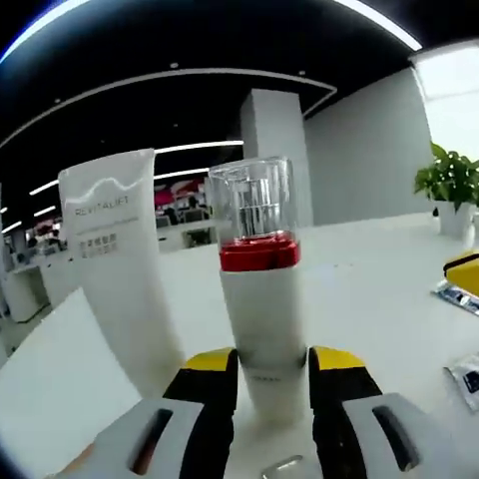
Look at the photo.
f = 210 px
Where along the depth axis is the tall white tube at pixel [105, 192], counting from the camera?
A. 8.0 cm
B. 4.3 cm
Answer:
A.
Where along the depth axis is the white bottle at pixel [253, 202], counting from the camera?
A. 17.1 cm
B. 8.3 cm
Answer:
B.
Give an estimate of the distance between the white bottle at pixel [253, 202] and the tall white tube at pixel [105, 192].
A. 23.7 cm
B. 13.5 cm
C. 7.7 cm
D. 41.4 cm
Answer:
C.
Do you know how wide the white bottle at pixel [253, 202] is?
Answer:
3.4 cm
